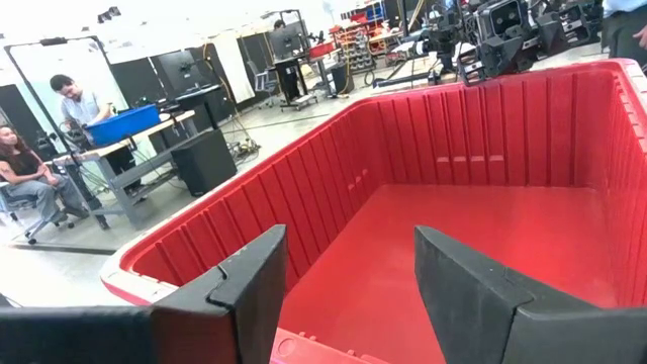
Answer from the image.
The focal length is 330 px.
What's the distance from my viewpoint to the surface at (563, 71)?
approx. 0.467 m

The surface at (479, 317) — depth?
approx. 0.069 m

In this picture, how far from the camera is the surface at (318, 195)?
approx. 0.535 m

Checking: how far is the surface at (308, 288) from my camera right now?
approx. 0.481 m

